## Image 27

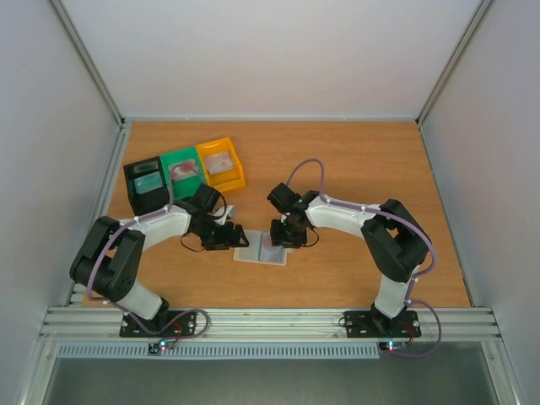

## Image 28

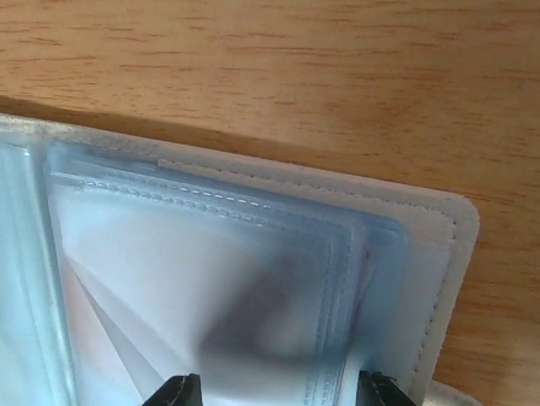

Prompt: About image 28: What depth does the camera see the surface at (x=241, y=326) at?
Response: The distance between the lens and the surface at (x=241, y=326) is 9.4 cm.

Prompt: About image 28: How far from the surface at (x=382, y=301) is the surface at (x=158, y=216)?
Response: distance from the surface at (x=158, y=216) to the surface at (x=382, y=301) is roughly 4.5 cm

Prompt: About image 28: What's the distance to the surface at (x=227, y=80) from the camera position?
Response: The surface at (x=227, y=80) appears at a camera distance of 8.3 cm.

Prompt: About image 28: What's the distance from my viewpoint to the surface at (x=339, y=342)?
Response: By my estimate, the surface at (x=339, y=342) is 8.9 cm from the camera.

